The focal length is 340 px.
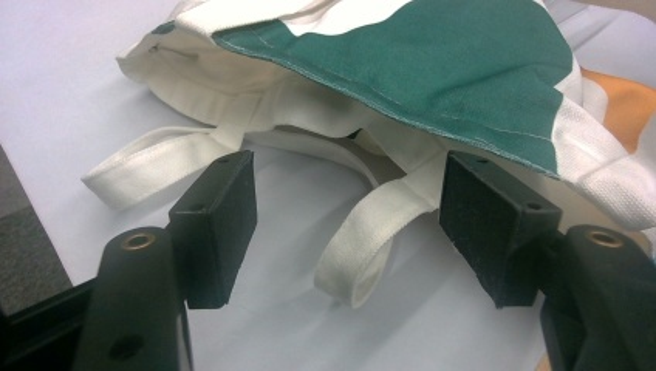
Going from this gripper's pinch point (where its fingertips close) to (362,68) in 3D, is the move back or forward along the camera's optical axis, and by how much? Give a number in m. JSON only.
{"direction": "forward", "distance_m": 0.052}

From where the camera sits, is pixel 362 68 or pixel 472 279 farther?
pixel 472 279

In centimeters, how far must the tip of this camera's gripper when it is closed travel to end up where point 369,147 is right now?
14.6

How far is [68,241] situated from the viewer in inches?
7.57

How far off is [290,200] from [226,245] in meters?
0.151

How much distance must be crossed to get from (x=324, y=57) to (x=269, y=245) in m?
0.117

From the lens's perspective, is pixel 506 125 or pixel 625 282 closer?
pixel 625 282

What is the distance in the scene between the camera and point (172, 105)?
0.824 feet

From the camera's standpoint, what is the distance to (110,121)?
24.6 cm

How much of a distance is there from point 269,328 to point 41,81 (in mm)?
256

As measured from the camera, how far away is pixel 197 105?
0.247 metres

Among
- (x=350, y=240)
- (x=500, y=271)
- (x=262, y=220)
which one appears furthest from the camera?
(x=262, y=220)

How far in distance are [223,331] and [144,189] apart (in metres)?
0.090

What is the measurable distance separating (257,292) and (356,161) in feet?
0.371

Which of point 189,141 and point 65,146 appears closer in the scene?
point 189,141

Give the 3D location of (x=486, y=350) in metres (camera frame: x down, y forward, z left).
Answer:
(0.098, 0.199, -0.095)

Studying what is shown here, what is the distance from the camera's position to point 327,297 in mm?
201

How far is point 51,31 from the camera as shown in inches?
11.31

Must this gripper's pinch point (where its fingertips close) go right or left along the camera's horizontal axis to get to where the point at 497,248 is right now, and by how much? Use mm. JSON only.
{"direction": "right", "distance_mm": 37}

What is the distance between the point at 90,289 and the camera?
0.210 ft

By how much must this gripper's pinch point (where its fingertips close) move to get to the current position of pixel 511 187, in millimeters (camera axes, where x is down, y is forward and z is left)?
(5, -23, -42)

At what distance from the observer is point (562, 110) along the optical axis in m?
0.139

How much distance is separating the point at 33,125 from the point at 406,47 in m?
0.254

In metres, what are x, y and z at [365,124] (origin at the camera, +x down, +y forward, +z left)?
(-0.034, 0.187, -0.021)

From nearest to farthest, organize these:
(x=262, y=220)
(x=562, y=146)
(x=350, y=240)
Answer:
(x=562, y=146), (x=350, y=240), (x=262, y=220)

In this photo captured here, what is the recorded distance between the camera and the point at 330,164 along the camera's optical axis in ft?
0.848

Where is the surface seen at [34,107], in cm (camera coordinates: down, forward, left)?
(-5.7, 24.1, 21.2)
